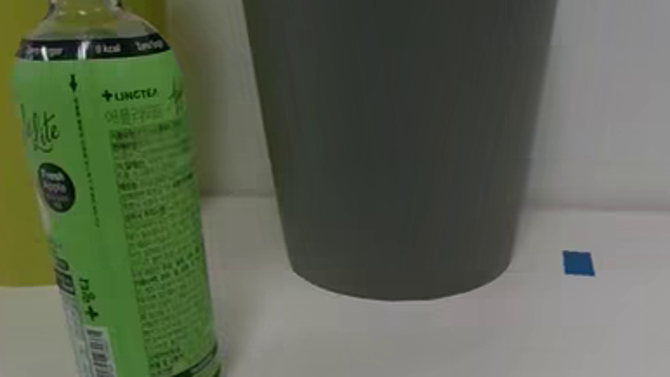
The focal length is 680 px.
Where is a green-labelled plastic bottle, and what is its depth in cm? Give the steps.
Position in the image: (118, 209)
Opposite edges: (34, 185), (192, 162)
Span in pixels = √((192 - 34)² + (185 - 162)²) = 160 px
Actual span ≈ 6.1 cm
Depth = focal length × actual span / span in pixels = 680 × 6.1 / 160 = 25.9 cm
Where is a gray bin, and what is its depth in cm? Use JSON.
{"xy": [401, 72], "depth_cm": 35.0}
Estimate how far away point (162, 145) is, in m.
0.26
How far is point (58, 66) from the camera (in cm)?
23.7
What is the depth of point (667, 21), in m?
0.49
